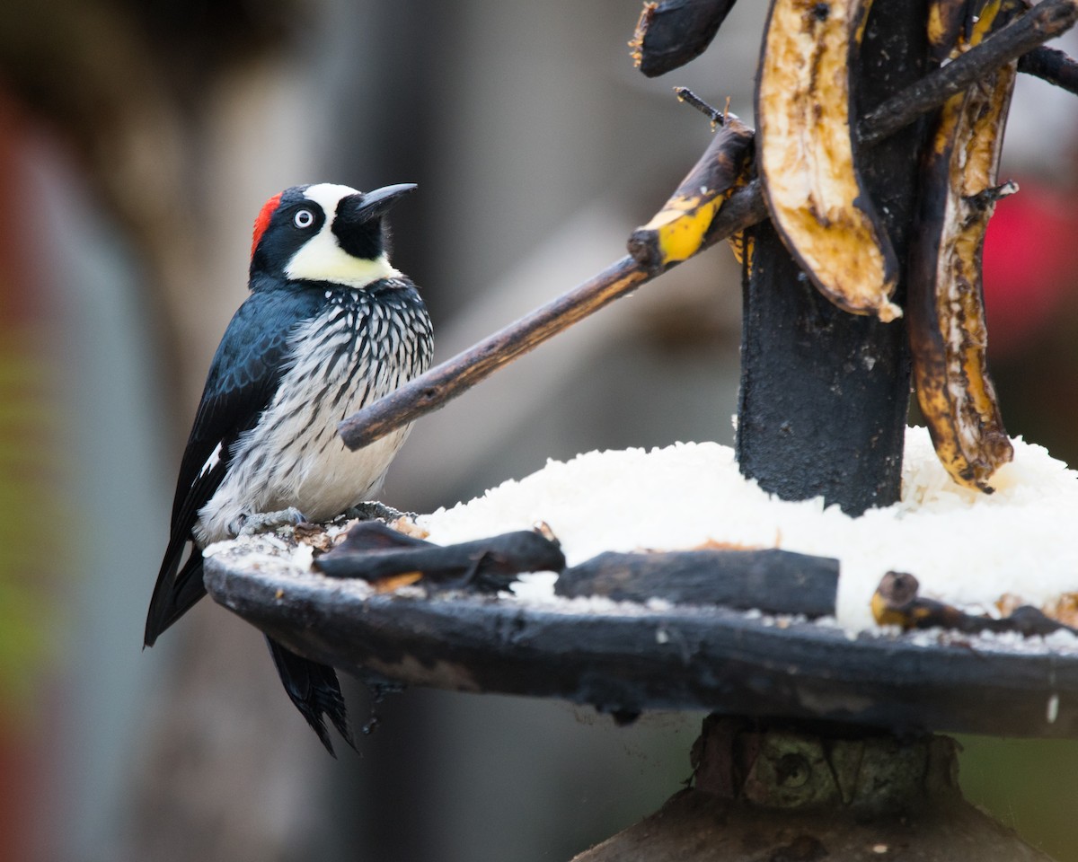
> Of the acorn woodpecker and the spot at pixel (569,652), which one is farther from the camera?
acorn woodpecker
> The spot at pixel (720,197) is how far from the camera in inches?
17.1
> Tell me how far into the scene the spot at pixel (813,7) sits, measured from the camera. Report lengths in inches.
16.7
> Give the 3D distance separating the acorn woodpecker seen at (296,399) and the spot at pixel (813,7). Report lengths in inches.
11.2
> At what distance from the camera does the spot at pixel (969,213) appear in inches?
17.4
